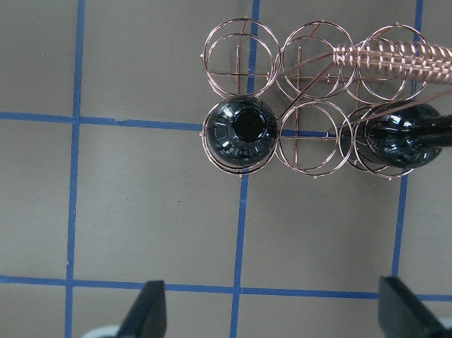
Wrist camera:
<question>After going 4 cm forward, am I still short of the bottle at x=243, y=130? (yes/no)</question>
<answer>yes</answer>
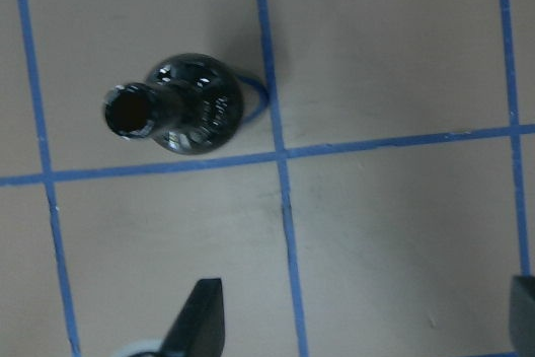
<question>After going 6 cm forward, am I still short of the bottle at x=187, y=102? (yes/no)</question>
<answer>yes</answer>
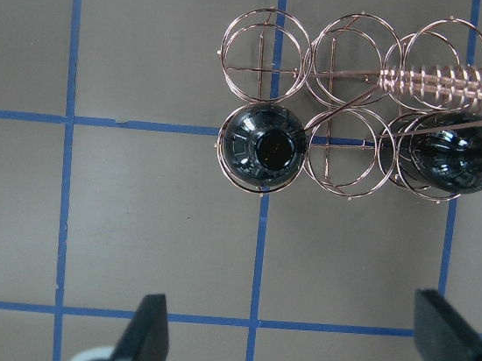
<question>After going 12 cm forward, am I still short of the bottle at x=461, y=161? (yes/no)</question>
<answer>yes</answer>
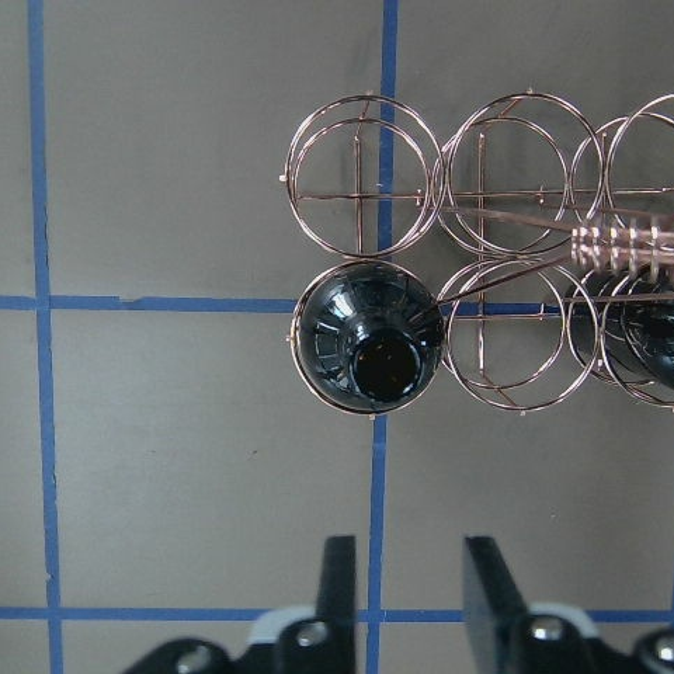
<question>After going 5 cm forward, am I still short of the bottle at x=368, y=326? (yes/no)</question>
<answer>yes</answer>
